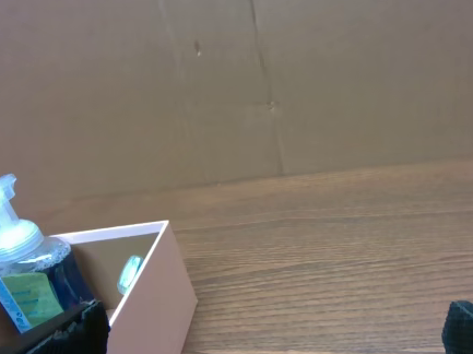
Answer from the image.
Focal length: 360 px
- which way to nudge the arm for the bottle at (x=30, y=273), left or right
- Confirmed: left.
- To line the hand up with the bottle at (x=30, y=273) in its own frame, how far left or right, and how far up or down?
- Go 0.217 meters to the left and 0.126 meters down.
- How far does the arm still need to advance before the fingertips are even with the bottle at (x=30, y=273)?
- Roughly 0.182 meters.
